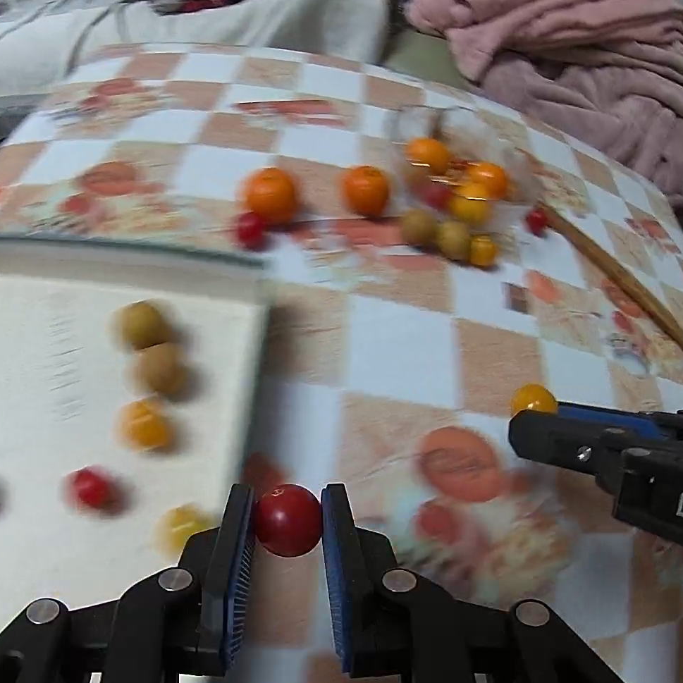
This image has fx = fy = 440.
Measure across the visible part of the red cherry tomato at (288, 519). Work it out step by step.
Physical size ≈ 2.0 cm
Opposite edges: (288, 484), (288, 557)
Apparent size = 557 - 484 = 73 px
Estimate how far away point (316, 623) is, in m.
0.170
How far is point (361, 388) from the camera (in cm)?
22.3
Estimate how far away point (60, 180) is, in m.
0.273
